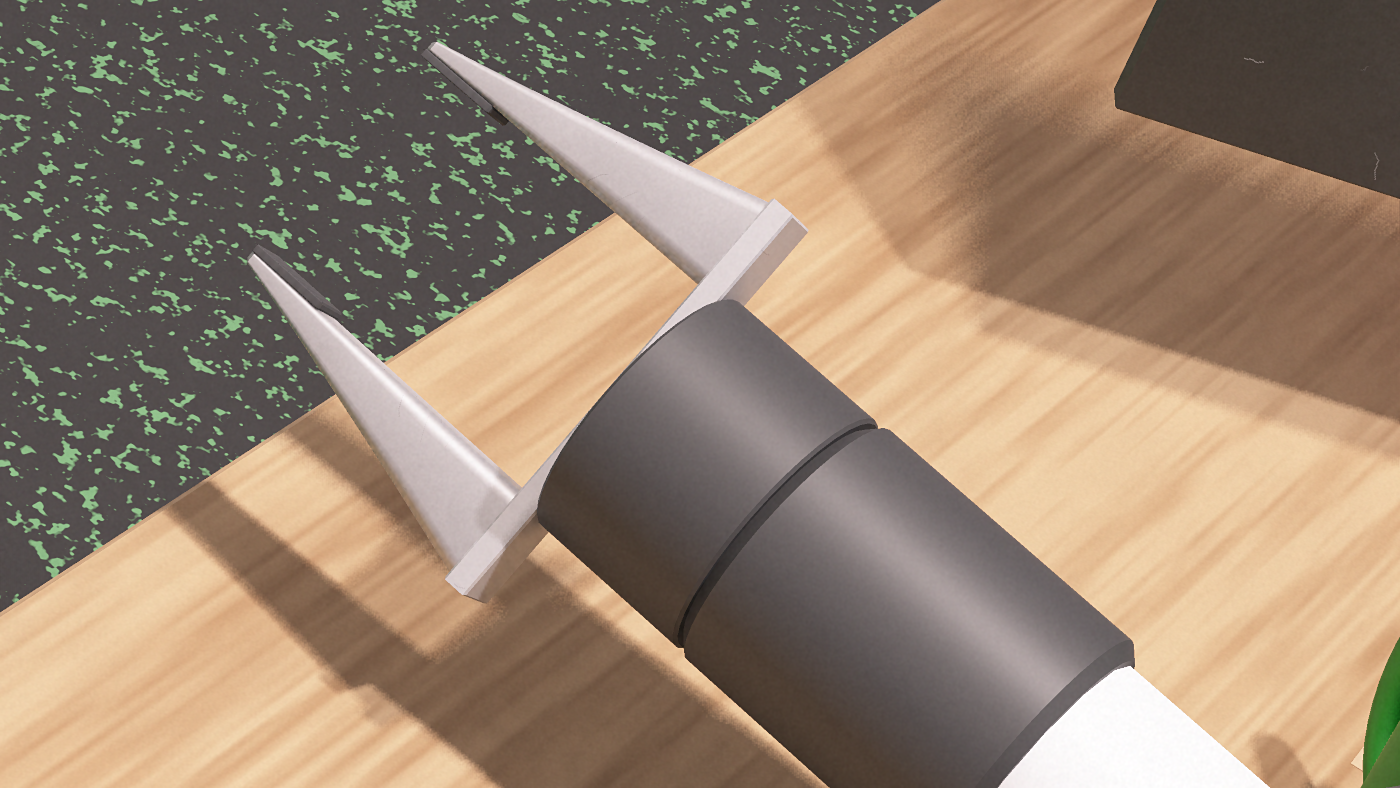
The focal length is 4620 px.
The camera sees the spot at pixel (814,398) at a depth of 942 millimeters.
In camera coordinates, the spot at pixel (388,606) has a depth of 1019 millimeters.
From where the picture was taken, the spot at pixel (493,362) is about 1103 millimeters away.
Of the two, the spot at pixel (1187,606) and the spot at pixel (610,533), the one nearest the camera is the spot at pixel (610,533).
